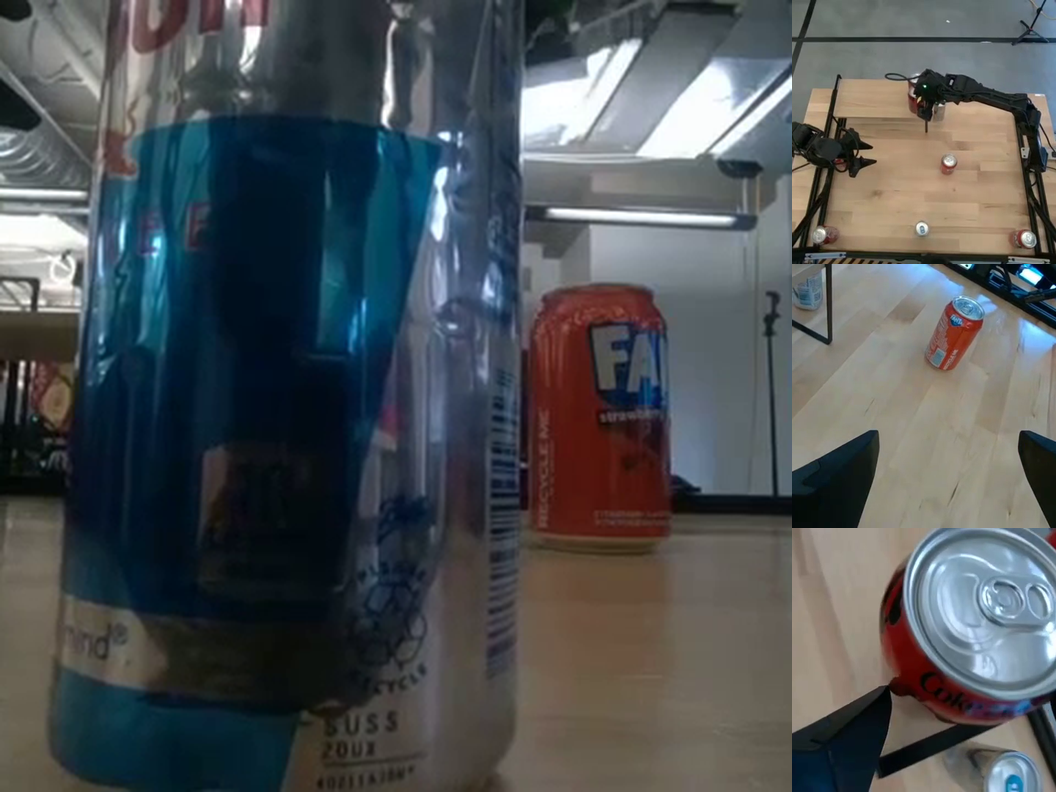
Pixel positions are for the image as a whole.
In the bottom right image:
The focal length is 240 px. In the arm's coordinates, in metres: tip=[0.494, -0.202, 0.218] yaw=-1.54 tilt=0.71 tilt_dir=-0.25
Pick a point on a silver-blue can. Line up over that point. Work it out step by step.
Silver-blue can: at (1004, 773)
Where the gripper would land: (971, 699)
Gap right in the image ~ 0.057 m
Gap up in the image ~ -0.045 m
Image right, in the arm's axes = (cos(yaw), sin(yaw)) = (cos(-1.54), sin(-1.54)) = (0.031, -1.000)
Image up, in the arm's axes = (-sin(yaw), cos(yaw)) = (1.000, 0.031)
Move = gap right * image right + gap up * image up = 0.057 * (0.031, -1.000) + (-0.045) * (1.000, 0.031) = (-0.043, -0.058) m
Goal = tip + move = (0.494, -0.202) + (-0.043, -0.058) = (0.451, -0.260) m
Distance to move = sqrt((-0.043)**2 + (-0.058)**2) = 0.072 m
Lined up to begin with (within 0.02 m)? 0.072 >= 0.02, so no
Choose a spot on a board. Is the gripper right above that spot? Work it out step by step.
Board: at (795, 616)
Where the gripper would land: (971, 699)
Gap right in the image ~ -0.167 m
Gap up in the image ~ 0.132 m
Image right, in the arm's axes = (cos(yaw), sin(yaw)) = (cos(-1.54), sin(-1.54)) = (0.031, -1.000)
Image up, in the arm's axes = (-sin(yaw), cos(yaw)) = (1.000, 0.031)
Move = gap right * image right + gap up * image up = -0.167 * (0.031, -1.000) + 0.132 * (1.000, 0.031) = (0.127, 0.171) m
Goal = tip + move = (0.494, -0.202) + (0.127, 0.171) = (0.621, -0.031) m
Distance to move = sqrt(0.127**2 + 0.171**2) = 0.213 m
Lined up (within 0.02 m)? 0.213 >= 0.02, so no
